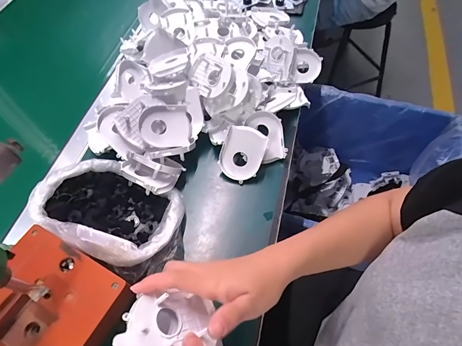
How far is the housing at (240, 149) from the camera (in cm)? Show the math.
Endpoints: (252, 128), (232, 179)
Actual span ~ 8.8 cm
Span in pixels = sqrt((252 - 232)**2 + (179 - 128)**2) = 55 px
Focal length ~ 310 px
Depth = focal length * actual span / span in pixels = 310 * 8.8 / 55 = 49.6 cm
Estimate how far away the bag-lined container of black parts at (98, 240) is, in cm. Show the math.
Endpoints: (37, 183), (167, 244)
Actual span ~ 20.8 cm
Span in pixels = sqrt((167 - 37)**2 + (244 - 183)**2) = 144 px
Depth = focal length * actual span / span in pixels = 310 * 20.8 / 144 = 44.8 cm
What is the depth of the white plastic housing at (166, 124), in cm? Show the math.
Endpoints: (138, 126), (191, 126)
Actual span ~ 8.5 cm
Span in pixels = 191 - 138 = 53 px
Depth = focal length * actual span / span in pixels = 310 * 8.5 / 53 = 49.7 cm
